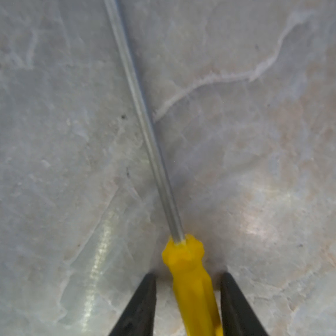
Q: How far away does the surface at (x=156, y=218) sit from the point where this was shot? In centimetres, please.
A: 8.8 centimeters.
Q: Work out how far the screwdriver at pixel (x=186, y=262) is from the camera's viewpoint. In centimetres, please.
A: 8.2 centimeters.
Q: What is the distance between the camera and the surface at (x=0, y=144)? In centimetres, please.
A: 8.4 centimeters.
Q: What's the camera's distance to the surface at (x=241, y=68)? In centimetres, please.
A: 6.8 centimeters.
Q: Is the surface at (x=31, y=298) nearer to the point the photo was taken from than the surface at (x=142, y=68)? Yes or no?
A: No.
Q: Work out how far the surface at (x=38, y=163) is from the camera's viewpoint. In centimetres, please.
A: 8.5 centimeters.
